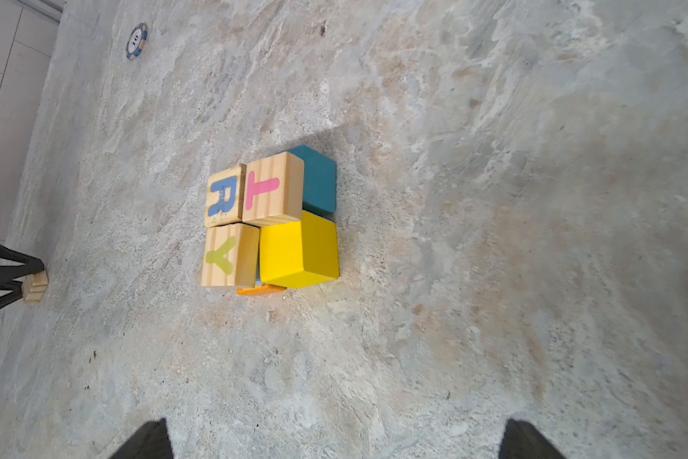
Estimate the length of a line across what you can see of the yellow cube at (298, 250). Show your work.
Actual size: about 4.1 cm
Endpoints: (260, 253), (338, 247)
Apparent size = sqrt((338 - 260)^2 + (253 - 247)^2) = 78 px
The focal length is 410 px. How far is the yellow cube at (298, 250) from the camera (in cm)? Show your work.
Depth = focal length * actual size / apparent size = 410 * 4.1 / 78 = 21.6 cm
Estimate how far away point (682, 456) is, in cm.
12.6
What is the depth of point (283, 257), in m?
0.206
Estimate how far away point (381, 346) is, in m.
0.196
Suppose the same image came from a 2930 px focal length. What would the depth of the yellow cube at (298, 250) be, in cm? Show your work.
Depth = focal length * actual size / apparent size = 2930 * 4.1 / 78 = 154.0 cm
